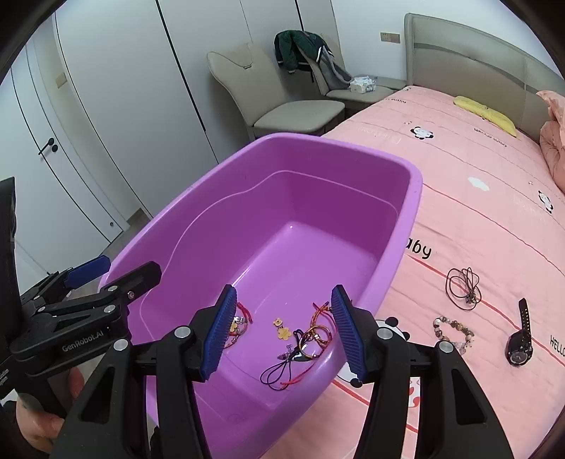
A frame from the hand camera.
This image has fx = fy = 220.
closer to viewer the point at <126, 126> vs the point at <299, 246> = The point at <299, 246>.
d(the point at <126, 126>, the point at <208, 259>) = 37 in.
the point at <336, 221> or the point at <358, 192> farther away = The point at <336, 221>.
range the point at <336, 221> to the point at <314, 325> = 7 in.
the point at <385, 80> depth estimate = 48 in.
